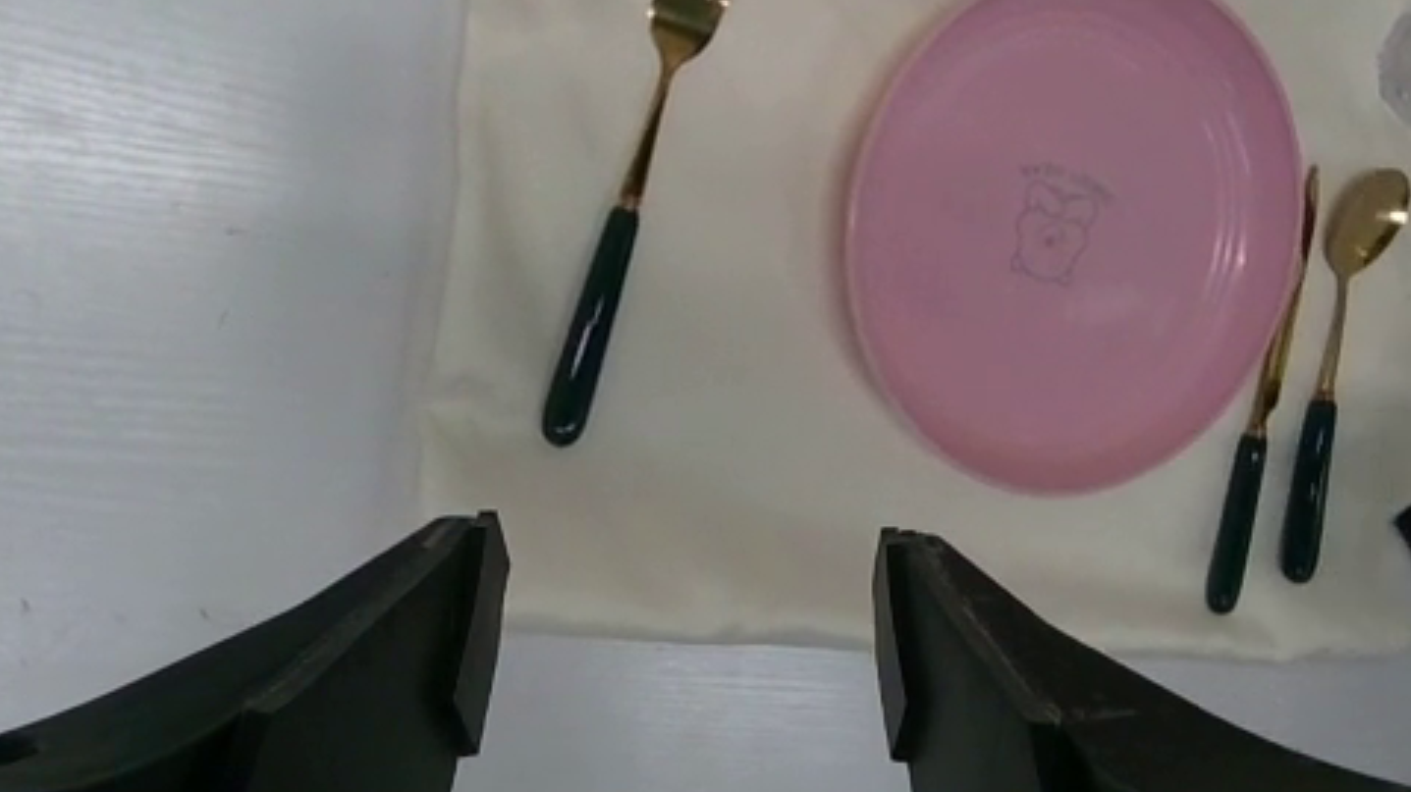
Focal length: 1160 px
Can you tell whether the plate is broader than 8 cm?
Answer: Yes.
Determine the distance from the knife at (1247, 463) to the plate at (1076, 178). (in cm) No need to be exact.
Answer: Straight line: 16 cm.
What's the distance to the plate from the camera position (cm)? No need to be exact.
Answer: It's about 44 cm away.
